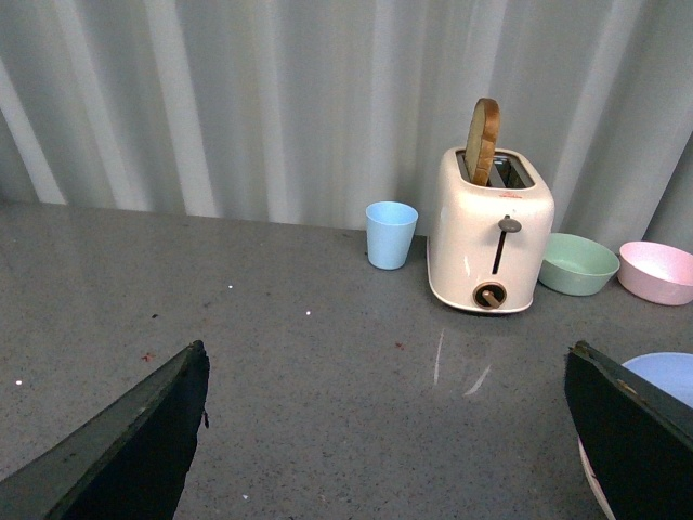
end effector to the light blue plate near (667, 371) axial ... 21.9 centimeters
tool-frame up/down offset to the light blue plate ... down: 21.4 centimeters
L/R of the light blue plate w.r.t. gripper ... right
